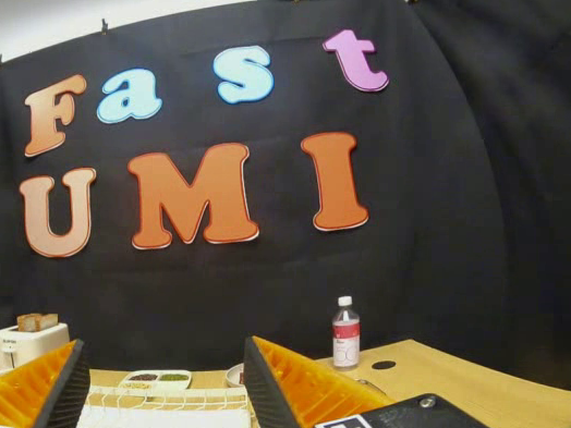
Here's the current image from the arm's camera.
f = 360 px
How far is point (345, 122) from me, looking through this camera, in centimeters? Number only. 99.4
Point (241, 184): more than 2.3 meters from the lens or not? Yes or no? no
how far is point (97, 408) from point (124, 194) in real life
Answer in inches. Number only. 26.0
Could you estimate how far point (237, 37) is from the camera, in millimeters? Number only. 1032
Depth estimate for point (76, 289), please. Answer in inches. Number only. 33.8
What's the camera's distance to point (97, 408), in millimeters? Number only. 474
